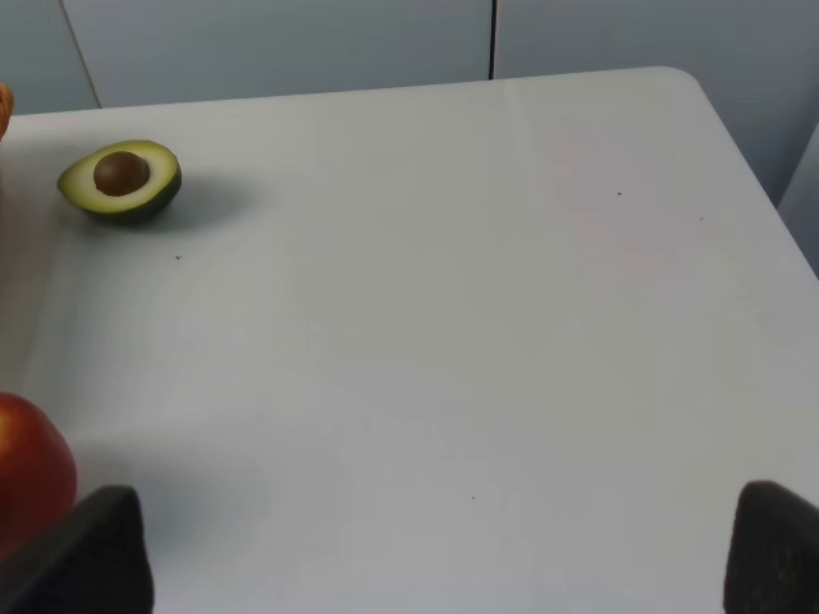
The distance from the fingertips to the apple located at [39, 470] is 0.302 meters.
